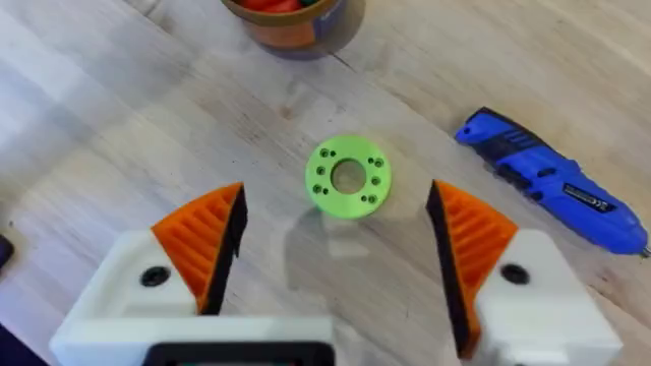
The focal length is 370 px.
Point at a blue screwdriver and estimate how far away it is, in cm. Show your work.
Position in the image: (554, 193)
Edges: (543, 207), (576, 163)
Size in the image = sqrt((576 - 543)^2 + (207 - 163)^2) = 55 px
Physical size ≈ 5.3 cm
Distance from the camera = focal length * physical size / size in the image = 370 * 5.3 / 55 = 35.7 cm
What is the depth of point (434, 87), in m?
0.42
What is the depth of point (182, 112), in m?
0.42
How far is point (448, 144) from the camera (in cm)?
40.7
